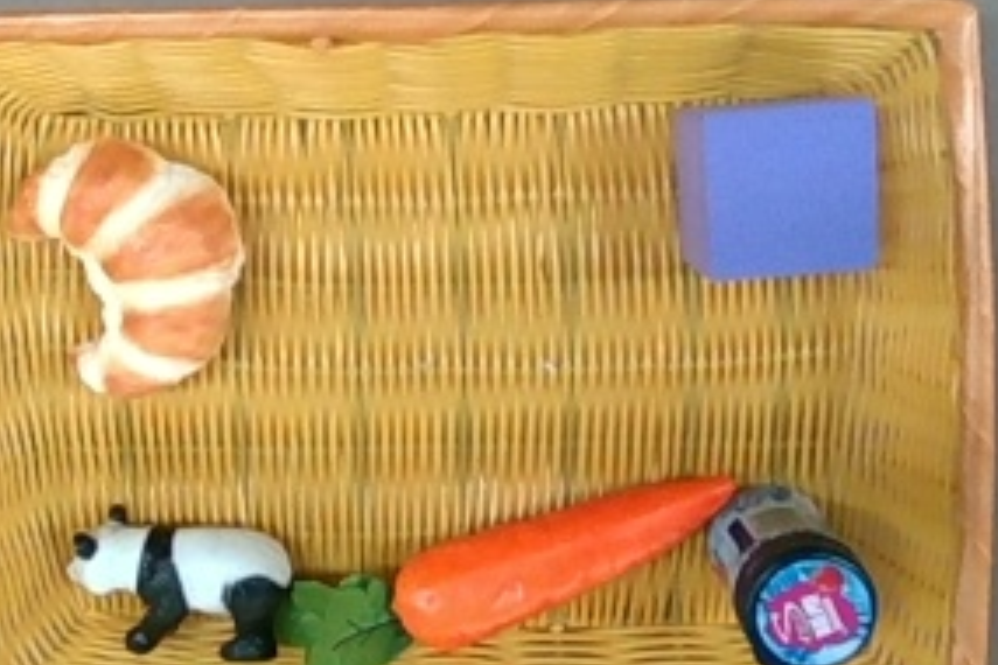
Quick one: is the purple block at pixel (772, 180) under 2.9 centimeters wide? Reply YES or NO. NO
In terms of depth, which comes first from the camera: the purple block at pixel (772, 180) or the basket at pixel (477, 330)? the purple block
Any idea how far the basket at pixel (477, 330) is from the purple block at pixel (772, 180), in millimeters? 136 millimeters
